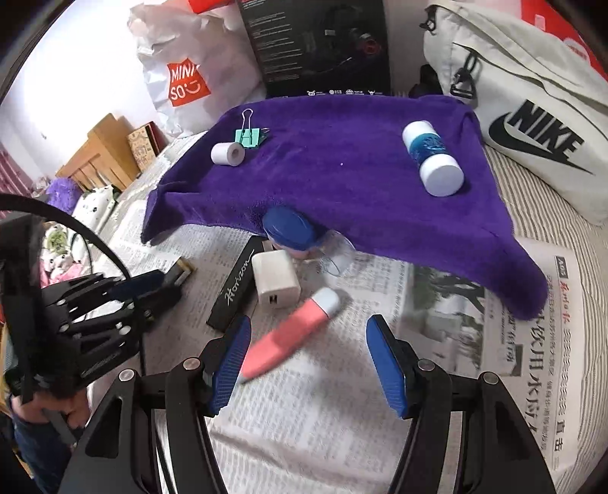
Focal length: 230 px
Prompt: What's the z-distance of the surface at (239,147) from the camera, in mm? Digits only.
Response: 244

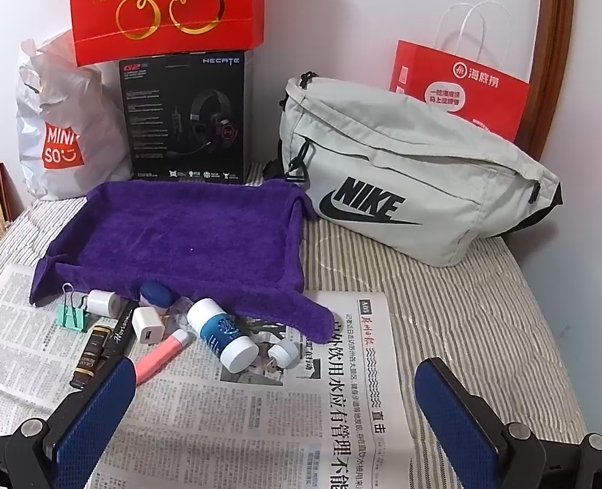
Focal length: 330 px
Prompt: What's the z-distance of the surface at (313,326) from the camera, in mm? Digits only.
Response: 323

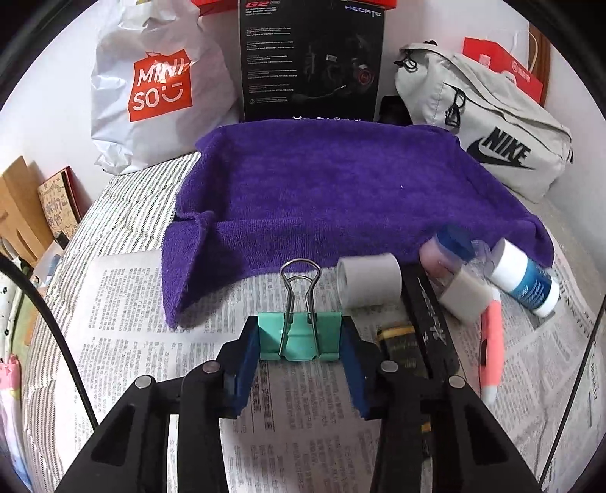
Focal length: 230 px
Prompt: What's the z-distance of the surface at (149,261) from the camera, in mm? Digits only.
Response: 153

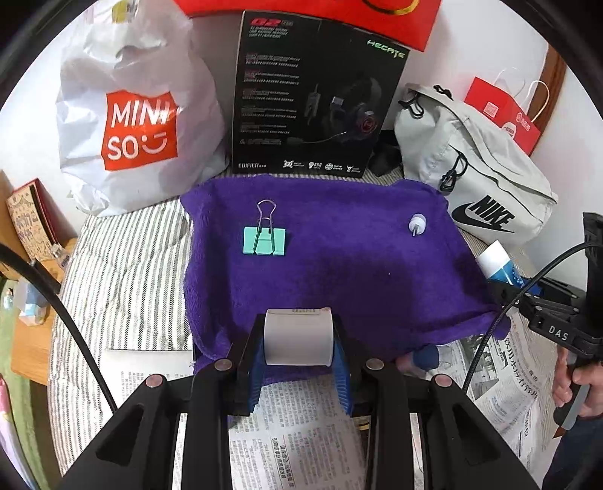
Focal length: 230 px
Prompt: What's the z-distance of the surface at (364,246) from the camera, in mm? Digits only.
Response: 261

